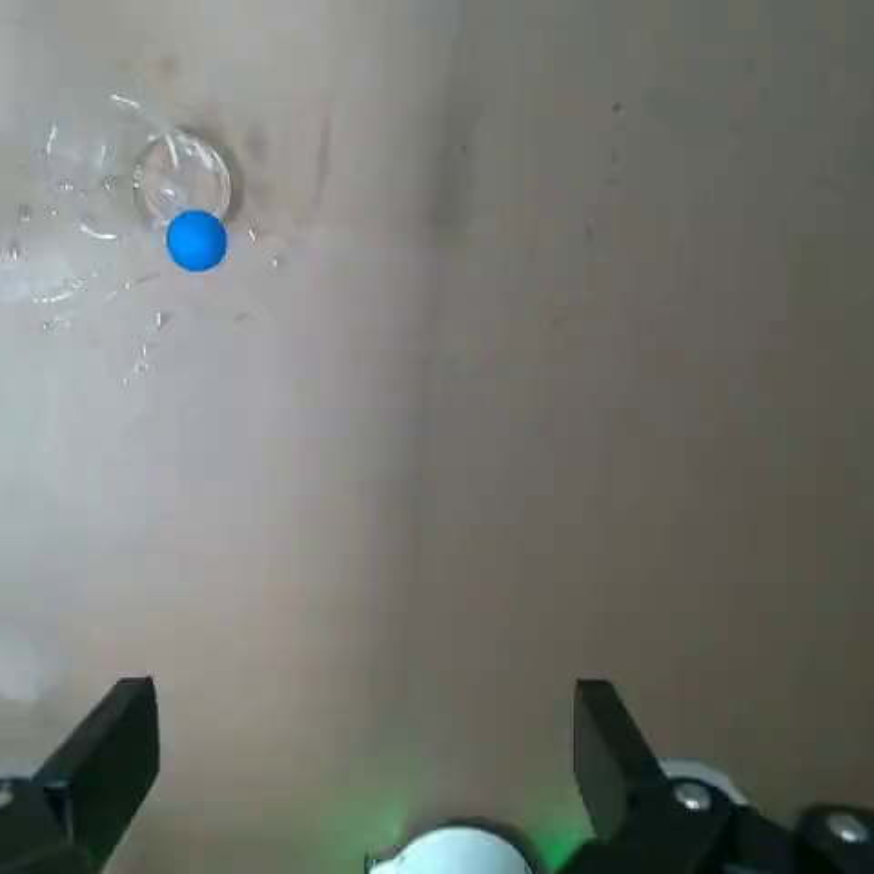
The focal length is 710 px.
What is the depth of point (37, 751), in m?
0.718
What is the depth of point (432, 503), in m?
0.631
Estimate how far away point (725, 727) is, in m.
0.659
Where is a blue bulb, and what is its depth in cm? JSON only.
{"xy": [195, 237], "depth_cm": 39.0}
